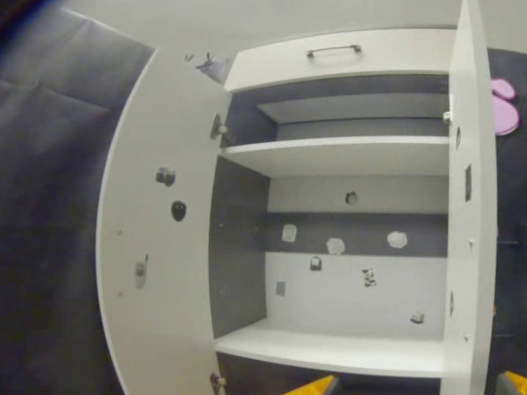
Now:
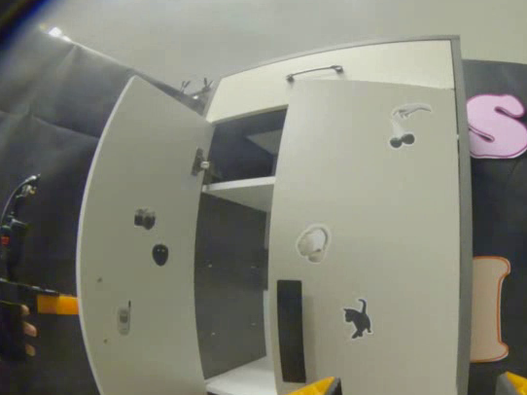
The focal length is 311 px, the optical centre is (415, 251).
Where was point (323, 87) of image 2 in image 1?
[341, 63]
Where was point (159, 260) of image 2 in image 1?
[177, 216]
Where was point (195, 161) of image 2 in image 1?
[214, 125]
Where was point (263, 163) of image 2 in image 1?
[269, 131]
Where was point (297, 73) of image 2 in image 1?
[316, 50]
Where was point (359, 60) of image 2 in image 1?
[375, 41]
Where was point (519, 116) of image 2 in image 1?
[511, 98]
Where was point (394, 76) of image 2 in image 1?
[408, 57]
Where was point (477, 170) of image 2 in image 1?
hidden
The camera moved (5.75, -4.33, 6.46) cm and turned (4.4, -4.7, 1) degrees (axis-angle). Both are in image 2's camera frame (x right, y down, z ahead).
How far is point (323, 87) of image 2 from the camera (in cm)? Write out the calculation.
Same point in image 1: (341, 63)
Lens distortion: too large to triangulate
Depth by eye: about 42.7 cm
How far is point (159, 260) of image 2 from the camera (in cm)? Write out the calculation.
Same point in image 1: (177, 216)
Lens distortion: too large to triangulate
Depth by eye: about 39.4 cm
